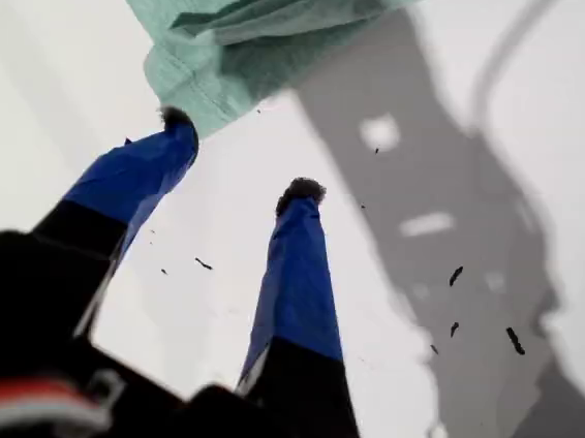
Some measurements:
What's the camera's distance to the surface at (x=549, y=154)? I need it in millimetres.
176 mm

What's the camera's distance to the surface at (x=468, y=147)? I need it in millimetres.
185 mm

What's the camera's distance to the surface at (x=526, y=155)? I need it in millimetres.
178 mm

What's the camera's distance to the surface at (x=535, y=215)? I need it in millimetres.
187 mm

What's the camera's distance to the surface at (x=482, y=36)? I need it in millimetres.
166 mm

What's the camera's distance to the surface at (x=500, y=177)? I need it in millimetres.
185 mm

